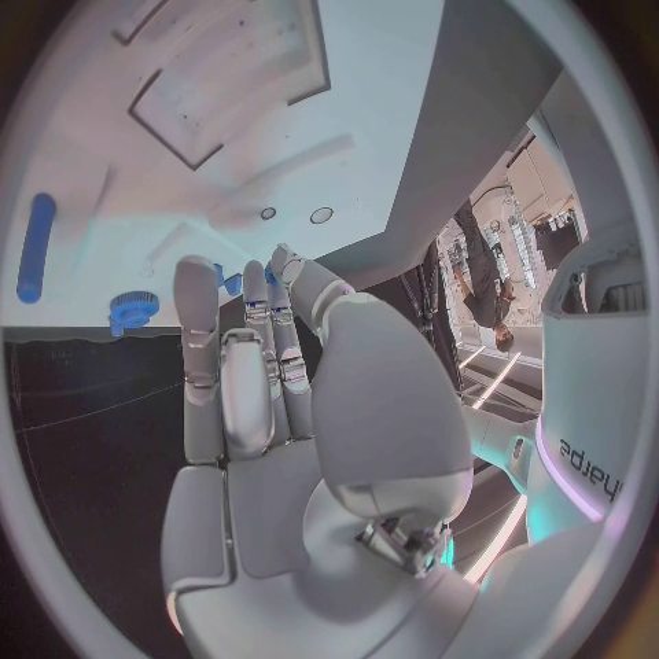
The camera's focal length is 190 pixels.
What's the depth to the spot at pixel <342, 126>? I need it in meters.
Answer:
0.082 m.
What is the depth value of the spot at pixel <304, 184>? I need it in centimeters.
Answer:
11.6 cm.
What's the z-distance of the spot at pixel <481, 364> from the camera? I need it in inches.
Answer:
140.1 in.
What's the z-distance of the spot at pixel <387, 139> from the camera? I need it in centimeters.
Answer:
9.6 cm.
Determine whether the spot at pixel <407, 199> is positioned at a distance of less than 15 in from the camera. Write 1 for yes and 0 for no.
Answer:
1
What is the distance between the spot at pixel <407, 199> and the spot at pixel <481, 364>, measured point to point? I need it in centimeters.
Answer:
516.3 cm.
